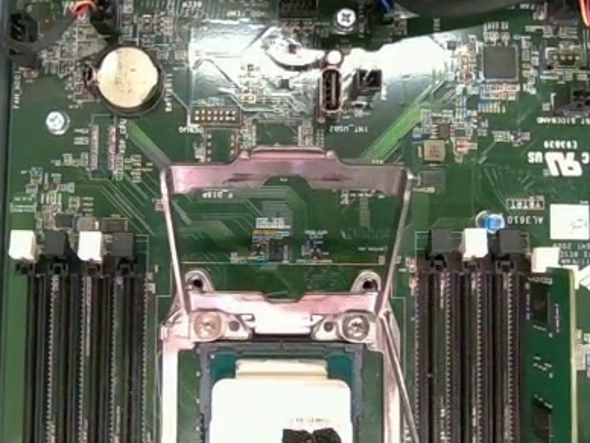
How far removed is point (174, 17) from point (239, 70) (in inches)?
1.12

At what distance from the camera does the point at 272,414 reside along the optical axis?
0.186m

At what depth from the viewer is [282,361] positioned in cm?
18.9

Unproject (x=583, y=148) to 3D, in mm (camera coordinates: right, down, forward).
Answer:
(96, -24, 201)

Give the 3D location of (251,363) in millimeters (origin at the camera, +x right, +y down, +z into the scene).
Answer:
(-14, 44, 188)

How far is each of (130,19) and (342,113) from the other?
3.06 inches

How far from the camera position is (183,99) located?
0.645 ft

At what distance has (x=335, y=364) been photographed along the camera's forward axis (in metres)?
0.190

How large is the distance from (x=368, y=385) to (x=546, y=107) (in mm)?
109

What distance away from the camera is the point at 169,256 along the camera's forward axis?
19.4 cm

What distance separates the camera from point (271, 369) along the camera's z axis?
0.188m

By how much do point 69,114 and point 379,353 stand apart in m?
0.127

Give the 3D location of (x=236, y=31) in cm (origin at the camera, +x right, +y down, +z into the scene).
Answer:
(-2.0, -6.3, 19.8)

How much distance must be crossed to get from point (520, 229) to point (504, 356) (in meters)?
0.041

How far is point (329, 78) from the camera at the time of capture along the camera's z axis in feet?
0.620

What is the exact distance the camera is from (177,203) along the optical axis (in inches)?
7.68

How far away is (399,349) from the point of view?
0.194 metres

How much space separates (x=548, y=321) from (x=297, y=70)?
0.109m
